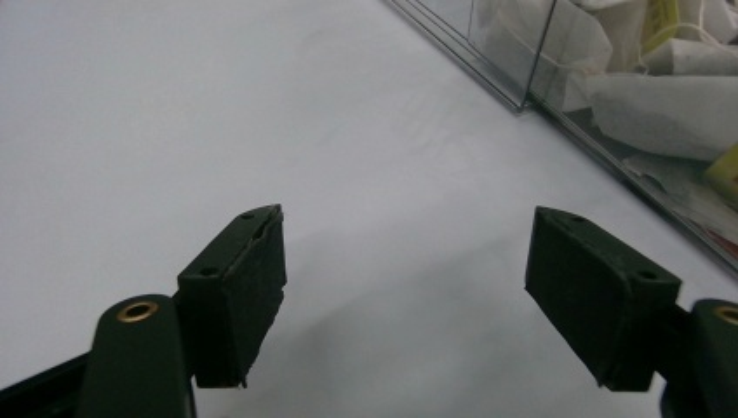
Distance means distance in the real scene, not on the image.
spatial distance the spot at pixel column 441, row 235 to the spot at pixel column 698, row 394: 8.4 cm
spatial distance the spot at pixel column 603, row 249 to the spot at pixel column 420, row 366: 6.1 cm
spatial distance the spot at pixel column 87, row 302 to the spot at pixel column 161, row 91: 11.6 cm
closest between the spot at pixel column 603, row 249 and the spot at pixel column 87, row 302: the spot at pixel column 603, row 249
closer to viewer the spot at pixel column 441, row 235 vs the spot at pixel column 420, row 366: the spot at pixel column 420, row 366
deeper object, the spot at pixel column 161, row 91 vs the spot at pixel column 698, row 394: the spot at pixel column 161, row 91
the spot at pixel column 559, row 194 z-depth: 14.0 cm
